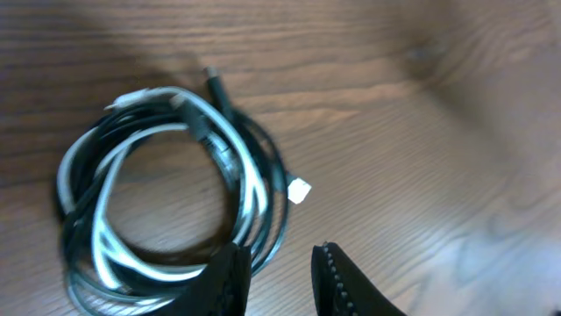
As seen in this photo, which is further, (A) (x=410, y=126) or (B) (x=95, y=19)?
(A) (x=410, y=126)

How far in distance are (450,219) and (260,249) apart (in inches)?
9.64

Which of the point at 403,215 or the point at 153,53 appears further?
the point at 403,215

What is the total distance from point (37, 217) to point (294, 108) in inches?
6.85

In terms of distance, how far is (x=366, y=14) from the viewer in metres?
0.29

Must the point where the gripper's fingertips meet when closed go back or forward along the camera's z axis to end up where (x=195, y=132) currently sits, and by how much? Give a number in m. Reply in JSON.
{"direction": "forward", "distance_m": 0.072}

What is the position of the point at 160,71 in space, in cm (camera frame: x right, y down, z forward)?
(-7.8, -5.5, 18.0)

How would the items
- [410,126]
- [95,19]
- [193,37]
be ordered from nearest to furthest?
[95,19] → [193,37] → [410,126]

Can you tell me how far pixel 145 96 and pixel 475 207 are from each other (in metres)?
0.39

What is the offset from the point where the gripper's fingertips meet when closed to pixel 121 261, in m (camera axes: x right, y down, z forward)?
(-0.083, 0.020, 0.052)

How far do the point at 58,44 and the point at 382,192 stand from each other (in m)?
0.27

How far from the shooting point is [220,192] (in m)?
0.19

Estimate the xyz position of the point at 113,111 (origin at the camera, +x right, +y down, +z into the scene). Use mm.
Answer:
(-95, -26, 158)

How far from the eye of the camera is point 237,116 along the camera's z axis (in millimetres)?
190

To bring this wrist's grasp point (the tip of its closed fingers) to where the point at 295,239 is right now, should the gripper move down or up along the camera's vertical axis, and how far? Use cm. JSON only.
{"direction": "down", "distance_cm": 2.8}

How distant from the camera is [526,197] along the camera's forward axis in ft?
1.42

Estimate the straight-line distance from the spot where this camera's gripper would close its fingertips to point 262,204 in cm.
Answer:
9.5

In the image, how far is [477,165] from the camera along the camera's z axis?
36.7 centimetres

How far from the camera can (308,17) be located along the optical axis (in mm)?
249

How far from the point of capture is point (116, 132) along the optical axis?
15.6 cm

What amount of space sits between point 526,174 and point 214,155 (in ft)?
1.63

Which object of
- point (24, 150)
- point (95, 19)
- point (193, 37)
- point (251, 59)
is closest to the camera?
point (24, 150)

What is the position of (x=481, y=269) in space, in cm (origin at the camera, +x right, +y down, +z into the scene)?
(24.3, 13.5, 34.5)

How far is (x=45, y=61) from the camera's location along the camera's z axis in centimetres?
15.1

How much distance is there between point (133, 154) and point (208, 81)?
6.7 cm

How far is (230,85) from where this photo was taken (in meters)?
0.20

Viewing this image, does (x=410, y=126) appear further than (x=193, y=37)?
Yes
